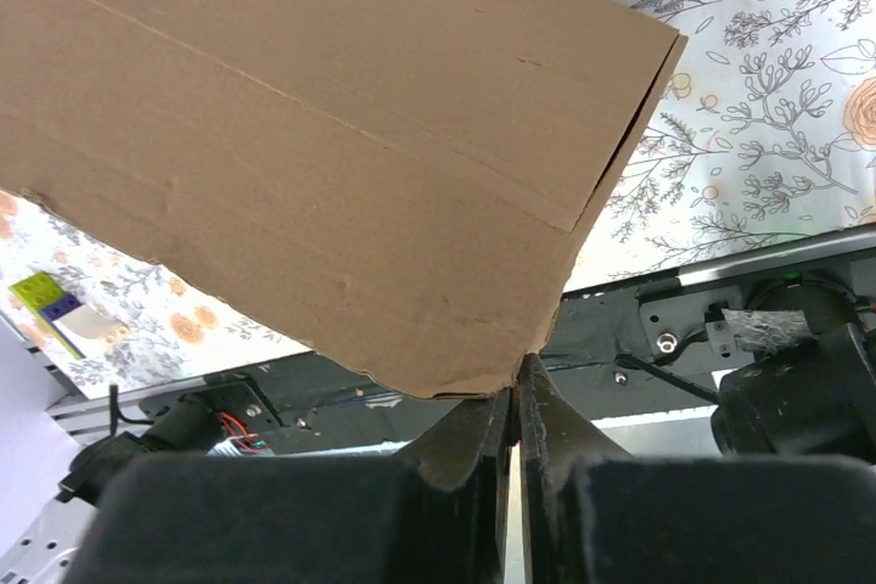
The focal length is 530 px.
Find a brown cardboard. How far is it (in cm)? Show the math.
Position in the image: (357, 155)
Opposite edges: (39, 198), (606, 198)
Size in the image = 606 - 39 = 567 px
True size ≈ 14.6 cm
Distance from the camera = focal length * true size / size in the image = 530 * 14.6 / 567 = 13.6 cm
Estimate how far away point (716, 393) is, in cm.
39.8
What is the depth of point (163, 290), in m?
0.511
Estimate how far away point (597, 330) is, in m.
0.399
